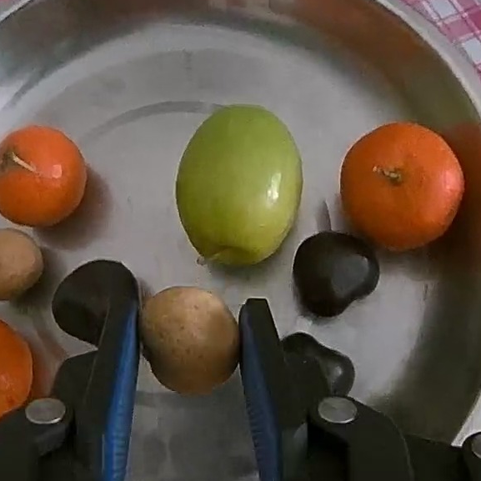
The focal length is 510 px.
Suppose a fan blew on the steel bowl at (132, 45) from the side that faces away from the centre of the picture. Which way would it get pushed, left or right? right
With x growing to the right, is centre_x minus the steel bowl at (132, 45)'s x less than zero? no
